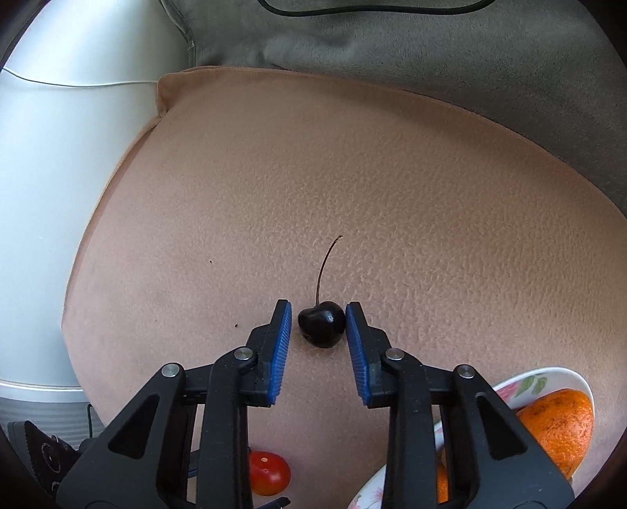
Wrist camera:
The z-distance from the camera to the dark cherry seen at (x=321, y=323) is 4.6 in.
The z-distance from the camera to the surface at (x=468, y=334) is 4.4 in.
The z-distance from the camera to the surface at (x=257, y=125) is 7.5 in.
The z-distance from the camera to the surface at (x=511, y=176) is 4.9 in.
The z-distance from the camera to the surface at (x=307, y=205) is 6.2 in.
